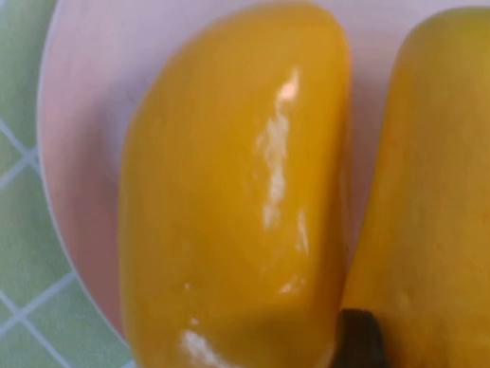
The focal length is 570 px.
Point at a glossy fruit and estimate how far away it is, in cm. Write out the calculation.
Location: (232, 258)
Endpoints: (119, 213), (342, 219)
Span in the image = sqrt((342 - 119)^2 + (219 - 213)^2) = 223 px
Actual span: about 5.4 cm
Depth = focal length * actual span / span in the image = 570 * 5.4 / 223 = 13.8 cm
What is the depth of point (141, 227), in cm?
13.3
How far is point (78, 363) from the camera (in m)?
0.223
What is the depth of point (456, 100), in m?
0.102
